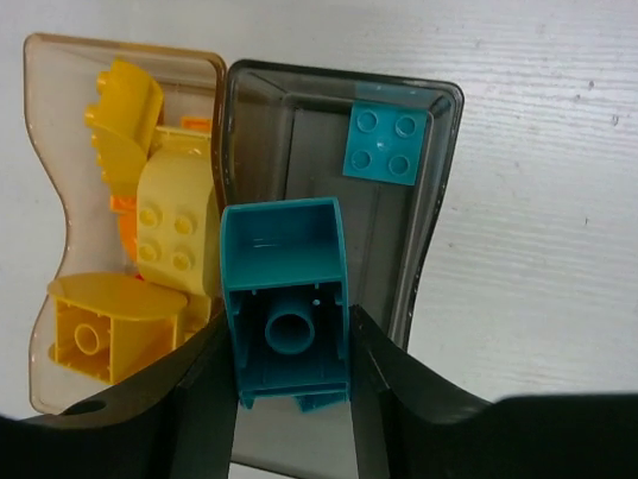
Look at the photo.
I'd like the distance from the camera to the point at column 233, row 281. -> 5.1 inches
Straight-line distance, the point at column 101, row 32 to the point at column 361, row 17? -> 5.1 inches
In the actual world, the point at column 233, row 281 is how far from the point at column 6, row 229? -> 8.2 inches
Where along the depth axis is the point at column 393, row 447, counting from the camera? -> 2.3 inches
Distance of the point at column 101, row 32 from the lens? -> 9.2 inches
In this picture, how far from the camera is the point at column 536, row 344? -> 8.9 inches
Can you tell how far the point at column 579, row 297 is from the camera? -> 8.6 inches
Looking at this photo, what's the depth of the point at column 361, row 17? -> 8.3 inches
